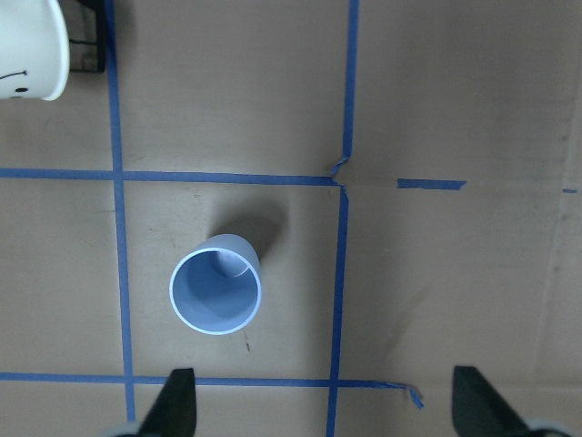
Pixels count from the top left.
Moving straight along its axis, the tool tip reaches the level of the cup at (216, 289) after 27.5cm.
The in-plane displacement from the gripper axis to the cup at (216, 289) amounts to 9.2cm to the left and 4.4cm down.
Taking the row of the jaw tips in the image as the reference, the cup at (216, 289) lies above it.
